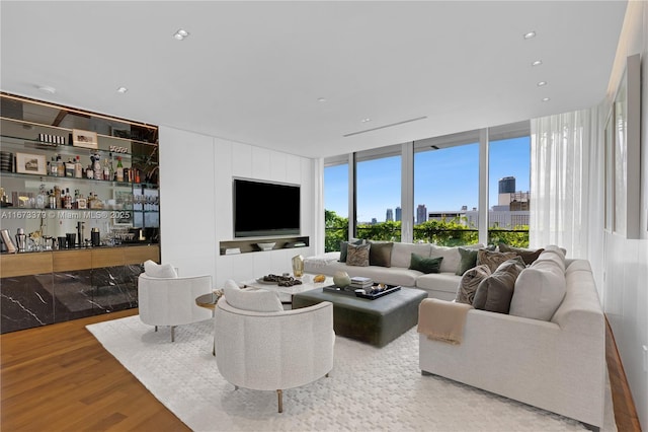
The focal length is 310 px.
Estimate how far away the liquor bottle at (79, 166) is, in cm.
413.7
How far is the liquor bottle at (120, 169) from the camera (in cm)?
450.0
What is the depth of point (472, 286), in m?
2.482
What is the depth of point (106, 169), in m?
4.391
